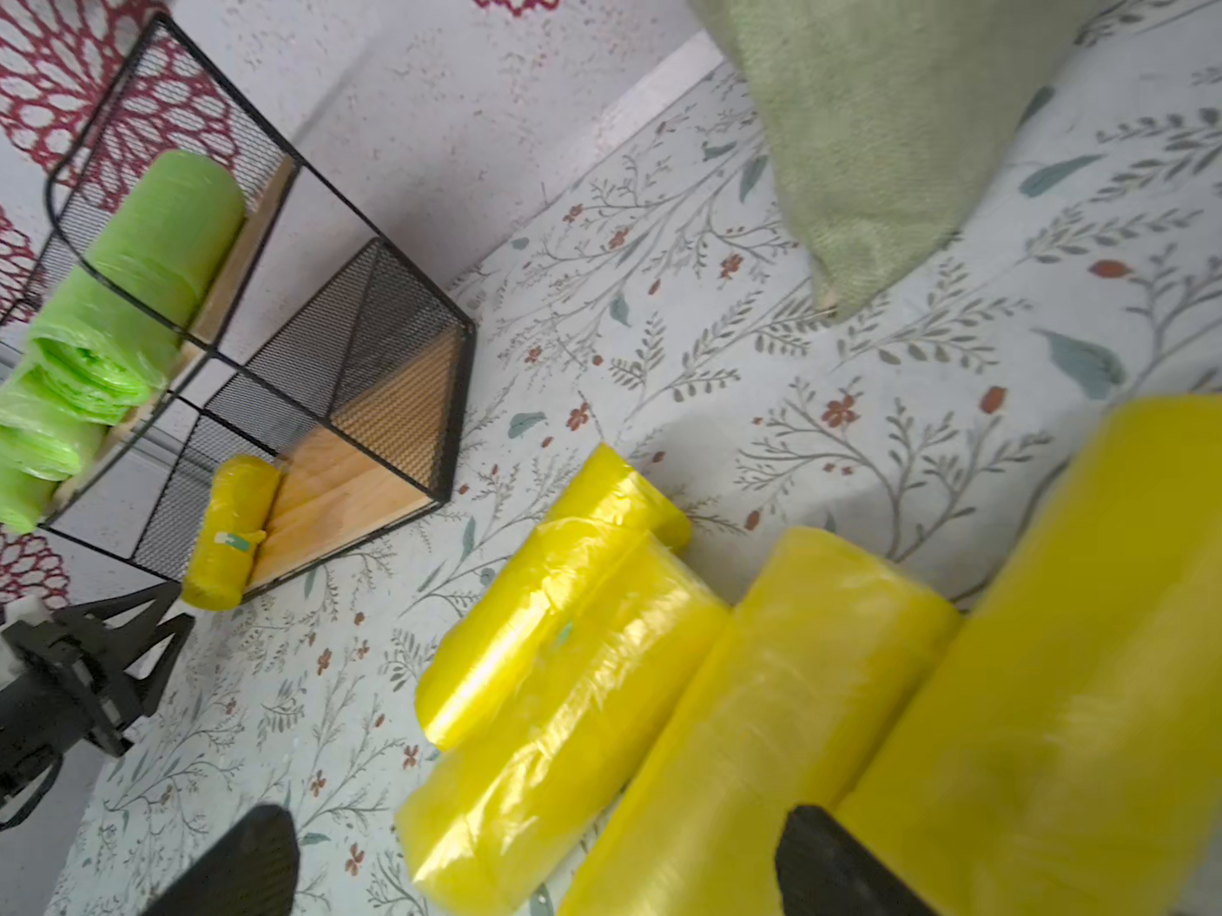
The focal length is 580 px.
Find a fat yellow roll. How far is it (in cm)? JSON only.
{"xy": [608, 508], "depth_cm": 22.9}
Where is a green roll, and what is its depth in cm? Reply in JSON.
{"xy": [0, 493], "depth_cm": 40.4}
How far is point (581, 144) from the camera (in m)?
0.502
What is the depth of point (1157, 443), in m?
0.131
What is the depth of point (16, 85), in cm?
48.3
